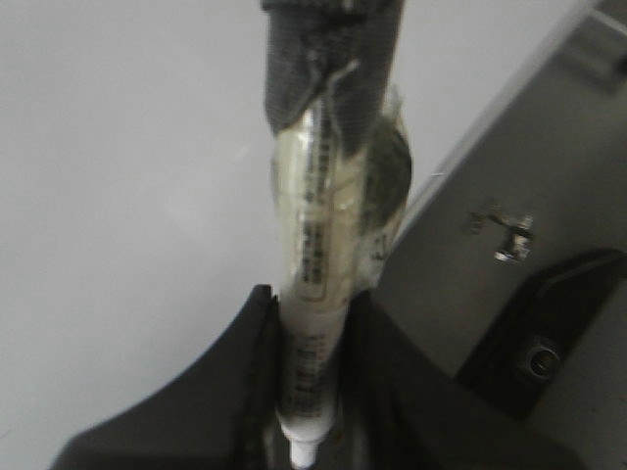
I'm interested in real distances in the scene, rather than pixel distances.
Euclidean the point at <572, 162>–the point at <46, 192> = 105.5 cm.
Euclidean the point at <201, 27>–the point at <66, 138> = 7.7 cm.
Euclidean the point at <559, 237>–the point at <157, 385> = 92.8 cm.
which farther the point at <157, 385> vs the point at <46, 192> = The point at <157, 385>.
